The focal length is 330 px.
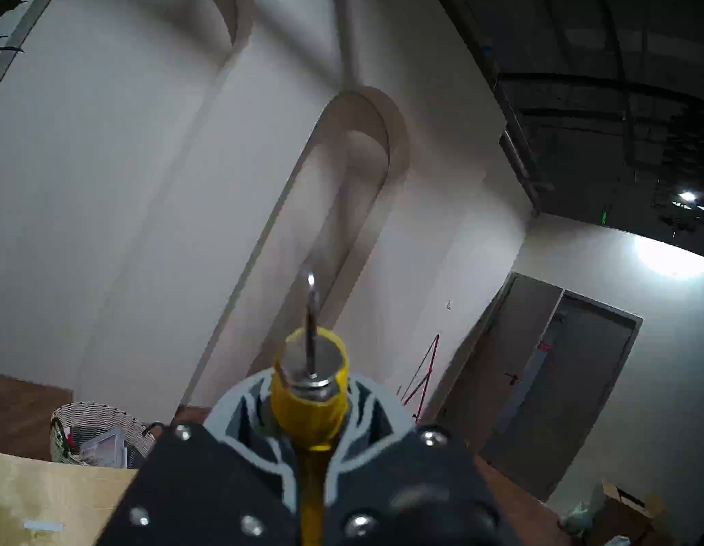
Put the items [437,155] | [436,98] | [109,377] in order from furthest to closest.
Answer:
[437,155] → [436,98] → [109,377]

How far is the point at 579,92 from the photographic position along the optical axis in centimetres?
303.7

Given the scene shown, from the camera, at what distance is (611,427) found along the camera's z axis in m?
3.029

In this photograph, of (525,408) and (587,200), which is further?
(587,200)

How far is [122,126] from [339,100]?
121.7 centimetres

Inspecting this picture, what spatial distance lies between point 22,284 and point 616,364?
474.3cm

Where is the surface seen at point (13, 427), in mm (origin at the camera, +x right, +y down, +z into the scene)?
(-1328, 624, 962)

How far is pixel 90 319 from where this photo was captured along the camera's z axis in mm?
1372

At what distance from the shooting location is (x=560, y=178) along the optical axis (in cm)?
441.3

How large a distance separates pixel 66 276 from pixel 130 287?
31.5 centimetres

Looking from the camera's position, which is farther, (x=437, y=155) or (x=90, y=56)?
(x=437, y=155)

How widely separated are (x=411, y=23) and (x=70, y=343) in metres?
2.578

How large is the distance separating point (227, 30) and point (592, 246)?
4.271 m

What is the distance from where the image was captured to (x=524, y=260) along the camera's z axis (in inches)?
169.40

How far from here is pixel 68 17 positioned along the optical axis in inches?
37.55

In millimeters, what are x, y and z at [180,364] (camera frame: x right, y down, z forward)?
(-862, 465, 1572)

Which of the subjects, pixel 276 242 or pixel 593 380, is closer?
pixel 276 242

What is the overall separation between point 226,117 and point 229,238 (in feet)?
1.794

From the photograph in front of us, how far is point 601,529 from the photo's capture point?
2350 mm

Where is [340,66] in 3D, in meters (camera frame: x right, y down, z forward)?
(-0.043, -1.084, 1.665)

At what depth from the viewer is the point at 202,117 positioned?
4.403 ft

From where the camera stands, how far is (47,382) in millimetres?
1298

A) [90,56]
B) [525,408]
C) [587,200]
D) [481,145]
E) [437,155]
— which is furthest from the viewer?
[587,200]
